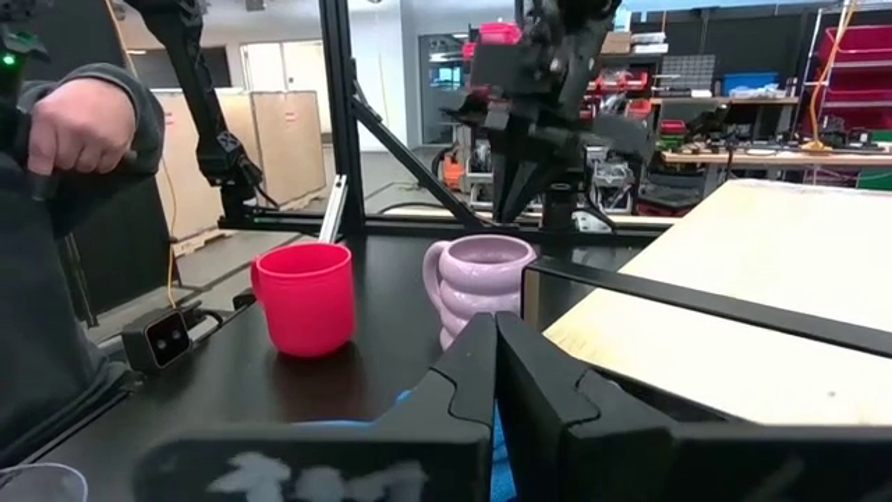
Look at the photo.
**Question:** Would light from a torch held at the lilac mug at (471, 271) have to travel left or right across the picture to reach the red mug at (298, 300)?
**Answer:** left

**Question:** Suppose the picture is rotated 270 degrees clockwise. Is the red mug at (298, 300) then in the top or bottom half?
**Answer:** bottom

